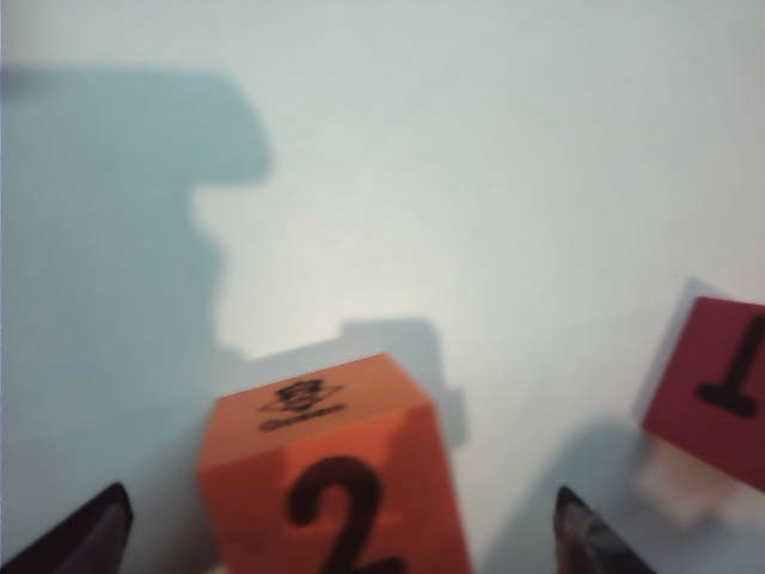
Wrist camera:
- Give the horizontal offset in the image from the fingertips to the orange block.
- left by 0.5 centimetres
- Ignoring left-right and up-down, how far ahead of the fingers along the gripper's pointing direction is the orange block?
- 1.1 centimetres
